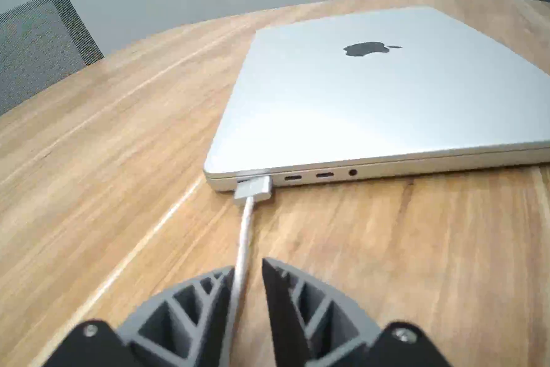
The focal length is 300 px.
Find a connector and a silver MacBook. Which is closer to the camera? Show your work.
Connector: pixel (257, 188), depth: about 14.0 cm
Silver MacBook: pixel (387, 92), depth: about 17.6 cm
Comparison: 14.0 < 17.6
Closer to the camera: connector
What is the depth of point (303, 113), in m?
0.176
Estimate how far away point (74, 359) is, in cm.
6.0
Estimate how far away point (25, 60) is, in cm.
66.6
